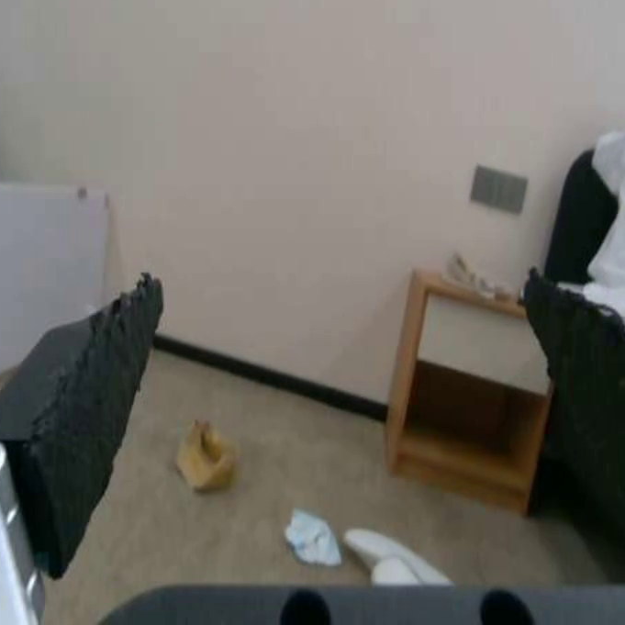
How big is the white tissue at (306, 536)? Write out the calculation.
Physical size ≈ 12.0 cm
Endpoints: (286, 528), (339, 551)
Apparent size = √((339 − 286)² + (551 − 528)²) = 58 px
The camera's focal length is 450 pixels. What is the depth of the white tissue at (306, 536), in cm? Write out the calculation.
Depth = focal length × physical size ÷ apparent size = 450 × 12.0 ÷ 58 = 93.1 cm
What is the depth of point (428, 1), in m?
1.411
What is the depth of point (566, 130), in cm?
142.3
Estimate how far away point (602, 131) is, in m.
1.410
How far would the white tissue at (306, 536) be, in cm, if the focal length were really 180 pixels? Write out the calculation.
Depth = focal length × physical size ÷ apparent size = 180 × 12.0 ÷ 58 = 37.2 cm
